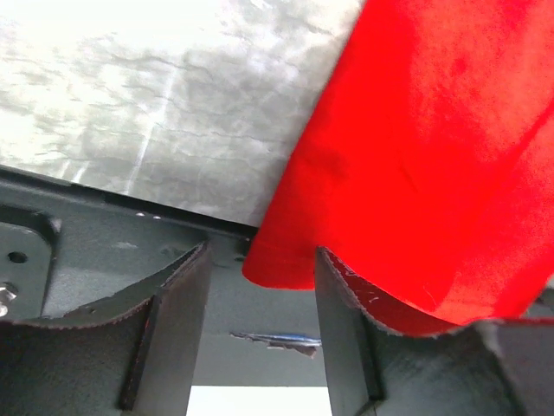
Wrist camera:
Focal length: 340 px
the surface at column 138, row 386–the bright red shirt at column 432, row 130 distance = 5.4 in
the surface at column 48, row 244–the surface at column 256, row 58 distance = 4.1 in
the surface at column 218, row 15–the surface at column 293, row 284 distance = 4.6 in
the surface at column 80, row 184–the surface at column 411, row 292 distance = 6.8 in
